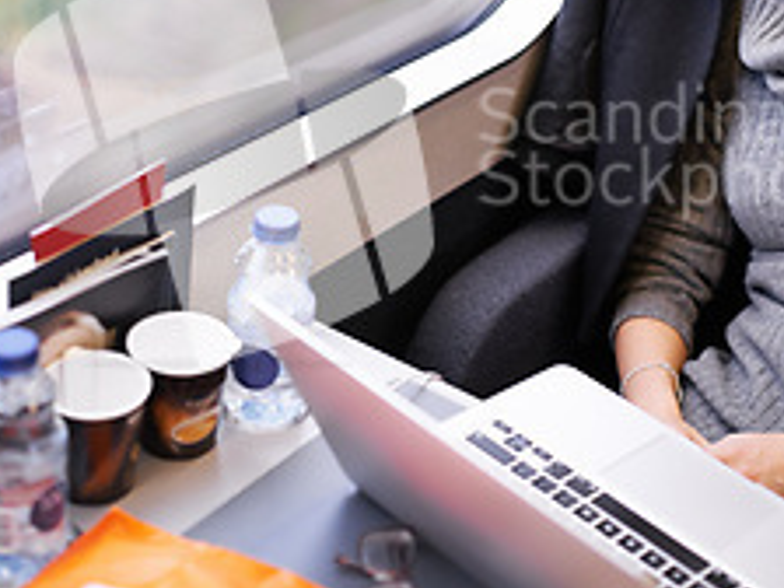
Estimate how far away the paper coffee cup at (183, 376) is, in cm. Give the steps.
Opposite edges: (180, 310), (180, 460)
True size ≈ 12.6 cm
Size in the image = 460 - 310 = 150 px
Focal length ≈ 1370 px
Depth = focal length × true size / size in the image = 1370 × 12.6 / 150 = 115.1 cm
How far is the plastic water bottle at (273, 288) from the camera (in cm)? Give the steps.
Opposite edges: (276, 204), (266, 432)
True size ≈ 21.3 cm
Size in the image = √((276 - 266)² + (432 - 204)²) = 228 px
Depth = focal length × true size / size in the image = 1370 × 21.3 / 228 = 128.0 cm
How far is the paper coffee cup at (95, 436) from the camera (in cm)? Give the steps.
Opposite edges: (91, 349), (113, 503)
True size ≈ 12.4 cm
Size in the image = √((113 - 91)² + (503 - 349)²) = 156 px
Depth = focal length × true size / size in the image = 1370 × 12.4 / 156 = 108.9 cm
